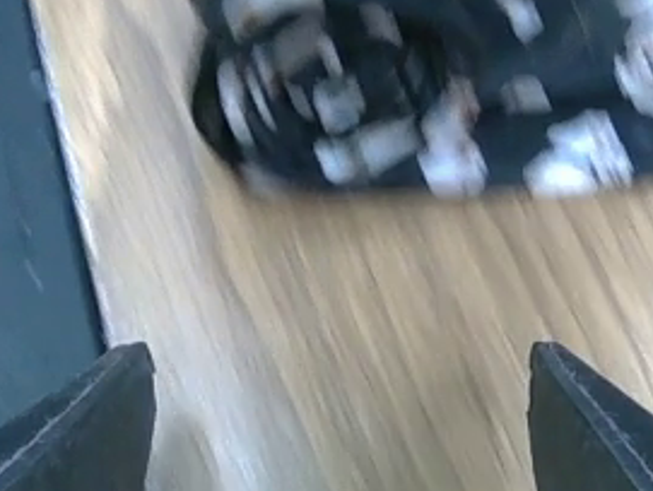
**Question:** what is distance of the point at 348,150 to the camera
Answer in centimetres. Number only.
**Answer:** 16.9

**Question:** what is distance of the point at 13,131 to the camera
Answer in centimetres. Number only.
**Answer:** 19.2

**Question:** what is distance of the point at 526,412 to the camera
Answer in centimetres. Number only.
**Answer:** 16.8

